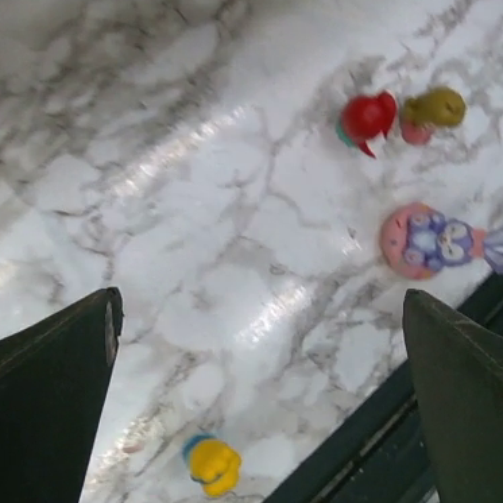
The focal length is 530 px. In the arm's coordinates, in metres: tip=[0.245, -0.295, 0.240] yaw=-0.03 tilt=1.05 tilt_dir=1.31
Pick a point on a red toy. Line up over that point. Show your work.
Red toy: pixel (370, 113)
Going straight down, the gripper lands at: (150, 304)
Offset right in the image ~ 0.143 m
Offset up in the image ~ 0.134 m
Image right, in the arm's axes = (cos(yaw), sin(yaw)) = (cos(-0.03), sin(-0.03)) = (1.000, -0.030)
Image up, in the arm's axes = (-sin(yaw), cos(yaw)) = (0.030, 1.000)
Move = offset right * image right + offset up * image up = 0.143 * (1.000, -0.030) + 0.134 * (0.030, 1.000) = (0.147, 0.130) m
New position = tip + move = (0.245, -0.295) + (0.147, 0.130) = (0.392, -0.165) m
Length of the move = sqrt(0.147**2 + 0.130**2) = 0.196 m
Lined up to begin with (within 0.02 m)? 0.196 >= 0.02, so no
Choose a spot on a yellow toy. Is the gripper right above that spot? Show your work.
Yellow toy: pixel (212, 460)
Going straight down, the gripper lands at: (150, 304)
Offset right in the image ~ 0.033 m
Offset up in the image ~ -0.094 m
Image right, in the arm's axes = (cos(yaw), sin(yaw)) = (cos(-0.03), sin(-0.03)) = (1.000, -0.030)
Image up, in the arm's axes = (-sin(yaw), cos(yaw)) = (0.030, 1.000)
Move = offset right * image right + offset up * image up = 0.033 * (1.000, -0.030) + (-0.094) * (0.030, 1.000) = (0.030, -0.095) m
New position = tip + move = (0.245, -0.295) + (0.030, -0.095) = (0.275, -0.390) m
Length of the move = sqrt(0.030**2 + (-0.095)**2) = 0.100 m
Lined up (within 0.02 m)? 0.100 >= 0.02, so no
